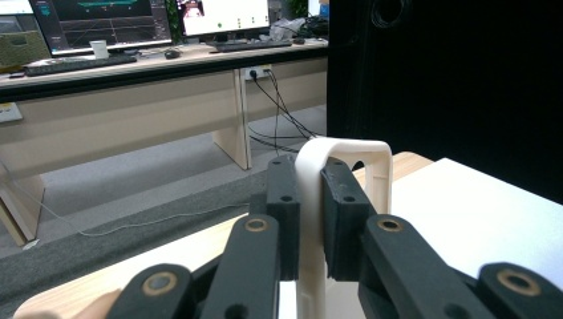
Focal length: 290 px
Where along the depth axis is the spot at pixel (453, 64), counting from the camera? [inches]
about 41.5 in
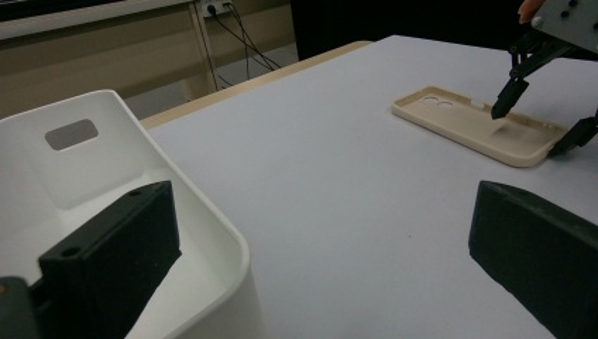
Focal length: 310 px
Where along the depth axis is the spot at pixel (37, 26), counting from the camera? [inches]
about 46.3 in
